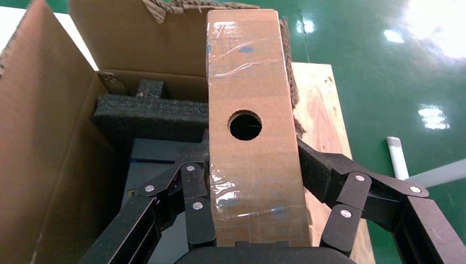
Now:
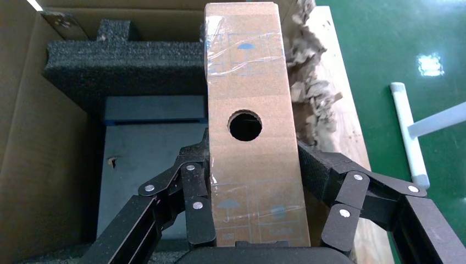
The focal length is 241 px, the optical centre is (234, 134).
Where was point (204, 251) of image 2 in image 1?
on the gripper
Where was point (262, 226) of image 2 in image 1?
moved
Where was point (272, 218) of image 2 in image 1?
moved
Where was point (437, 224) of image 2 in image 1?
on the gripper
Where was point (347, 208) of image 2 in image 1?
on the gripper
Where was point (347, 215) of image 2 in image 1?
on the gripper
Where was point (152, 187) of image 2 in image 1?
on the gripper
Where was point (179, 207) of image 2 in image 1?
on the gripper
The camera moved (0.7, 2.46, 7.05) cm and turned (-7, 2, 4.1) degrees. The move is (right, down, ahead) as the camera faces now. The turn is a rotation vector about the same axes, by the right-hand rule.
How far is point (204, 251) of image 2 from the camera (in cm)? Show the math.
In image 1: it moves with the camera, so can't triangulate
Depth by eye ≈ 6.7 cm
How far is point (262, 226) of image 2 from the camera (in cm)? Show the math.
In image 1: it moved, so can't triangulate
Depth by eye ≈ 11.7 cm
